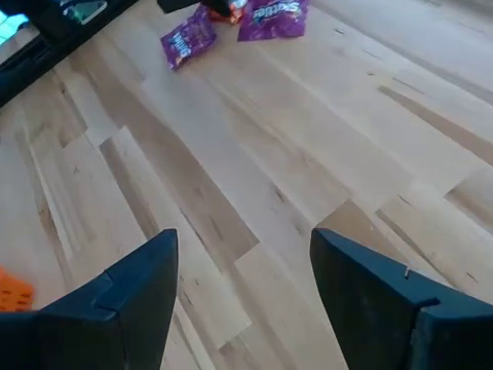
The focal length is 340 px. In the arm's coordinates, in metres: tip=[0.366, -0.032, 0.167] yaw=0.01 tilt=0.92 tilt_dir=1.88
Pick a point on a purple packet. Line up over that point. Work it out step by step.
Purple packet: at (275, 16)
Going straight down, the gripper lands at: (318, 317)
Gap right in the image ~ -0.002 m
Gap up in the image ~ 0.333 m
Image right, in the arm's axes = (cos(yaw), sin(yaw)) = (cos(0.01), sin(0.01)) = (1.000, 0.010)
Image up, in the arm's axes = (-sin(yaw), cos(yaw)) = (-0.010, 1.000)
Move = gap right * image right + gap up * image up = -0.002 * (1.000, 0.010) + 0.333 * (-0.010, 1.000) = (-0.005, 0.333) m
New position = tip + move = (0.366, -0.032) + (-0.005, 0.333) = (0.361, 0.301) m
Distance to move = sqrt((-0.005)**2 + 0.333**2) = 0.333 m
Already lined up (within 0.02 m)? 0.333 >= 0.02, so no
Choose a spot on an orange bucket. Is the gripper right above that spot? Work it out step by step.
Orange bucket: at (10, 293)
Going straight down, the gripper lands at: (318, 317)
Gap right in the image ~ -0.278 m
Gap up in the image ~ 0.028 m
Image right, in the arm's axes = (cos(yaw), sin(yaw)) = (cos(0.01), sin(0.01)) = (1.000, 0.010)
Image up, in the arm's axes = (-sin(yaw), cos(yaw)) = (-0.010, 1.000)
Move = gap right * image right + gap up * image up = -0.278 * (1.000, 0.010) + 0.028 * (-0.010, 1.000) = (-0.278, 0.025) m
New position = tip + move = (0.366, -0.032) + (-0.278, 0.025) = (0.088, -0.007) m
Distance to move = sqrt((-0.278)**2 + 0.025**2) = 0.279 m
Lined up (within 0.02 m)? 0.279 >= 0.02, so no
